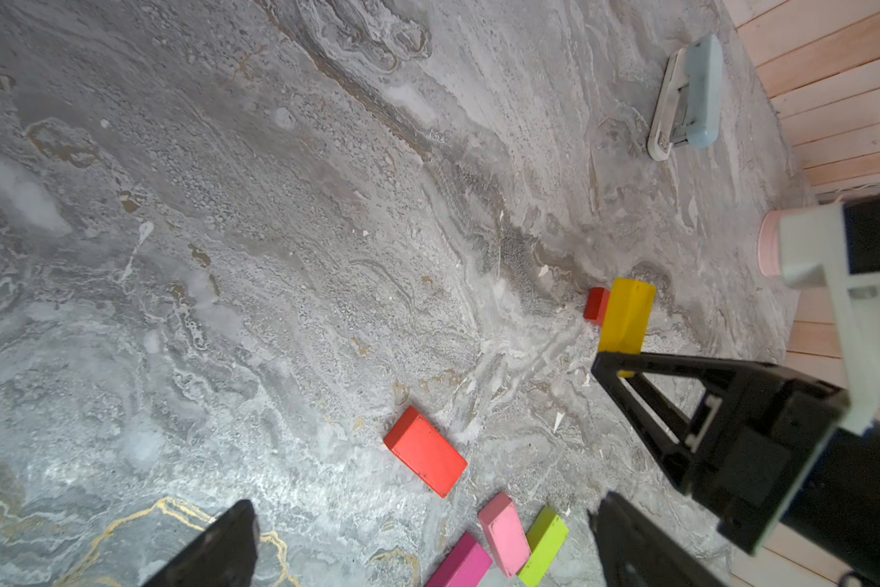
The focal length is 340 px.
How far in the gripper's pointing direction does the lime green rectangular brick lie beyond the fingertips in millimeters? Return JSON. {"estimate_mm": 125}
Is the gripper going to be short of the light pink block @ (499,515) even after moving 200 millimetres in the direction it points? Return JSON. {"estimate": false}
What's the planar correction from the current tool axis to the lime green rectangular brick in millimeters? Return JSON. Positive means right and down. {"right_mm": 105, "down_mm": 209}
